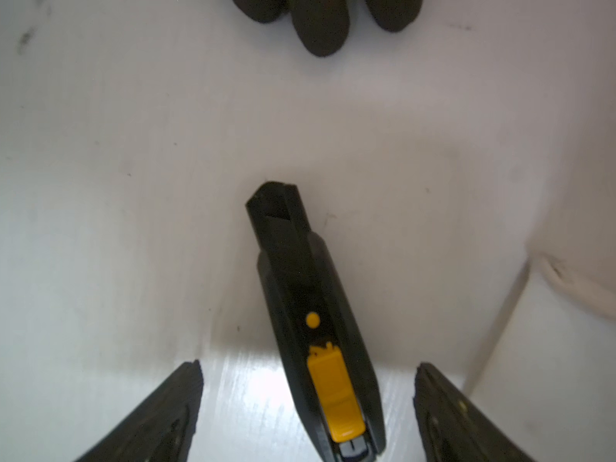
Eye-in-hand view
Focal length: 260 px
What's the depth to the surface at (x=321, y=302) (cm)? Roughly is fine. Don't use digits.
nine centimetres
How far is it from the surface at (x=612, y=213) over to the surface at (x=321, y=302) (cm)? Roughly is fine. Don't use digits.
thirteen centimetres
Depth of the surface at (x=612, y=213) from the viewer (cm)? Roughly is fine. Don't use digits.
eleven centimetres
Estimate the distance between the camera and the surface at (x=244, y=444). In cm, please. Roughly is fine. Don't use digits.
eleven centimetres
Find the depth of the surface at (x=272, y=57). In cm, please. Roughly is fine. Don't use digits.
ten centimetres
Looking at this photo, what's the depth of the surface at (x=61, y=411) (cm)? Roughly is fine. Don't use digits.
ten centimetres
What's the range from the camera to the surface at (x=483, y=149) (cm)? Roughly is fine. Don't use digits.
ten centimetres
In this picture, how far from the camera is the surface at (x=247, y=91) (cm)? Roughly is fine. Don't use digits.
ten centimetres
